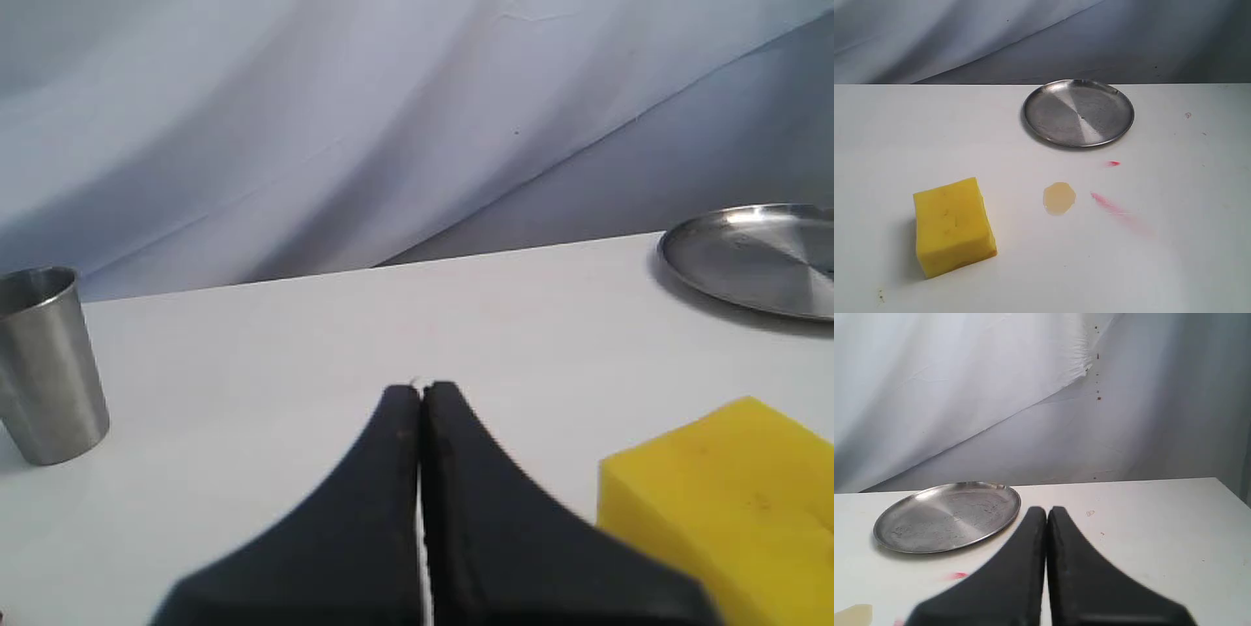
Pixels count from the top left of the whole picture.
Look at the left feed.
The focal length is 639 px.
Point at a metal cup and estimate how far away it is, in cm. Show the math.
Position in the image: (51, 364)
Opposite edges: (20, 272), (65, 461)
Span in pixels = √((65 − 20)² + (461 − 272)²) = 194 px
Real span ≈ 13.6 cm
Depth = focal length × real span ÷ span in pixels = 639 × 13.6 ÷ 194 = 44.8 cm
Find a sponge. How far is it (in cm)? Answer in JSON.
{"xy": [730, 501], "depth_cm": 22.7}
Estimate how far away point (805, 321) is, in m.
0.491
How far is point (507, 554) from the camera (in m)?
0.063
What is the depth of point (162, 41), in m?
0.716
